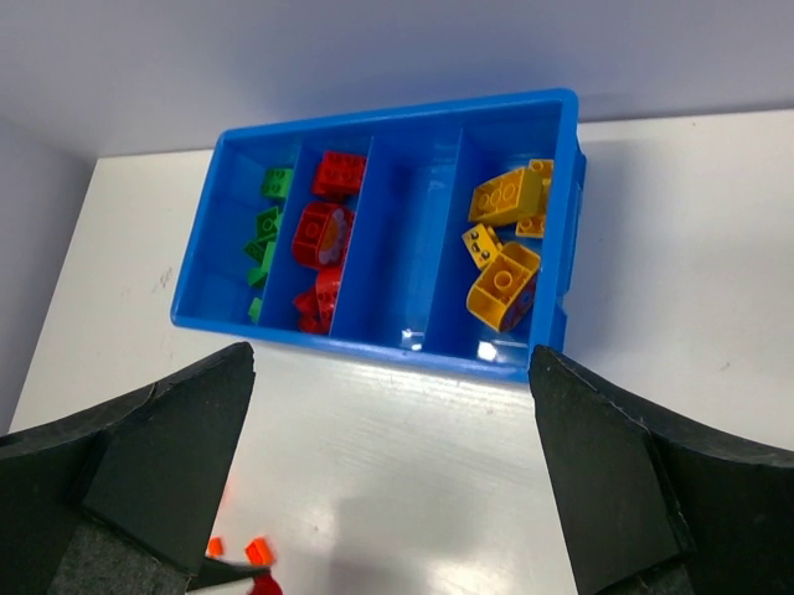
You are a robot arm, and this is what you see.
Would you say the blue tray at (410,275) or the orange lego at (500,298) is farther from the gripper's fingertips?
the blue tray
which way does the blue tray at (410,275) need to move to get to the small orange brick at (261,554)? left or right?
left
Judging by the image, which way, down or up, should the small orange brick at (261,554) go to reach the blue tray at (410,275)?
up
